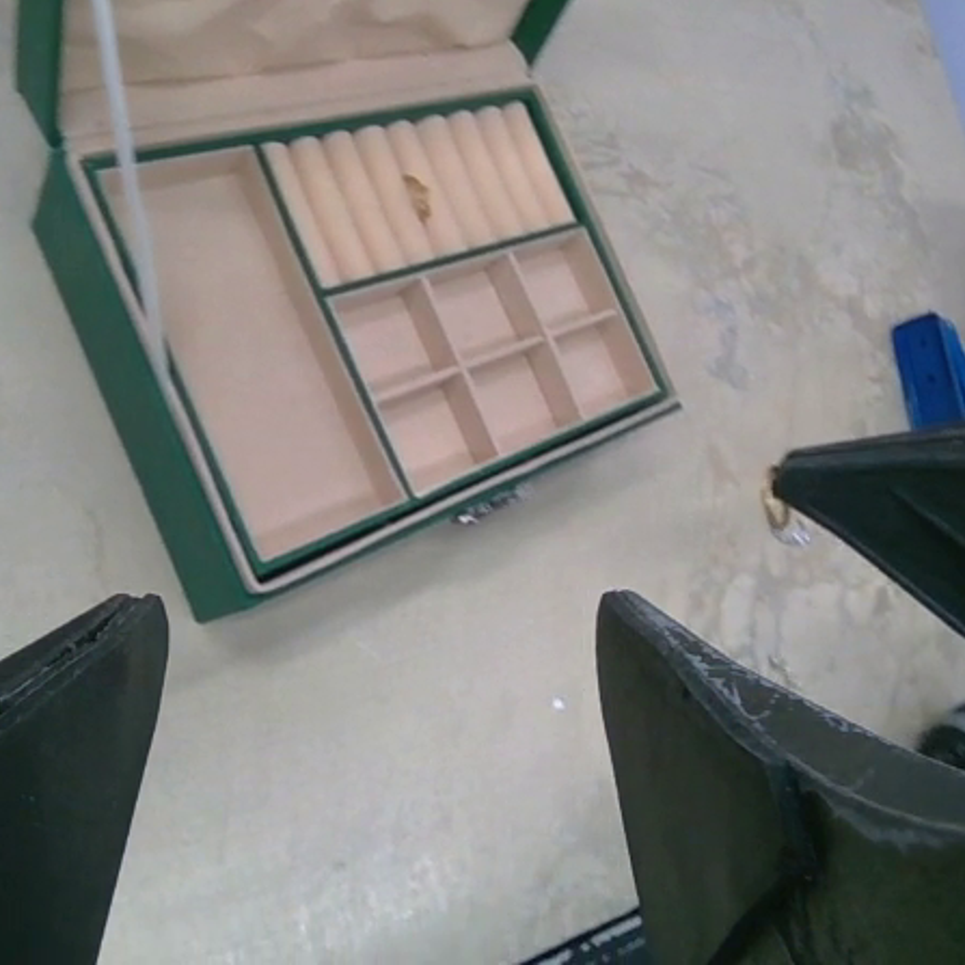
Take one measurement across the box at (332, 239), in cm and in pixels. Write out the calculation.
Actual size: about 23.2 cm
Opposite edges: (59, 283), (586, 199)
Apparent size = sqrt((586 - 59)^2 + (283 - 199)^2) = 534 px
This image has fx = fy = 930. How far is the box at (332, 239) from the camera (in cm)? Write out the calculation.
Depth = focal length * actual size / apparent size = 930 * 23.2 / 534 = 40.4 cm
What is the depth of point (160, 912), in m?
0.326
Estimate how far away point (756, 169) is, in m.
0.596
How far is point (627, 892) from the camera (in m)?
0.419
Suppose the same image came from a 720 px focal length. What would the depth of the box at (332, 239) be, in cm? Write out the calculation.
Depth = focal length * actual size / apparent size = 720 * 23.2 / 534 = 31.3 cm
